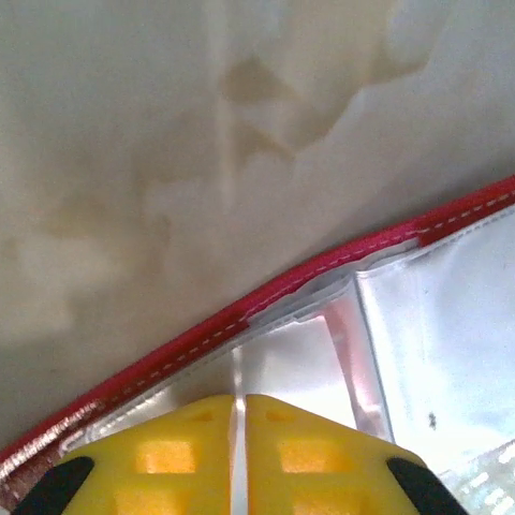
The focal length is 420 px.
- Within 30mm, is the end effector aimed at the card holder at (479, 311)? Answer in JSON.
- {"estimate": false}
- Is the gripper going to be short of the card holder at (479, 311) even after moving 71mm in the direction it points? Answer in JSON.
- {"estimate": false}
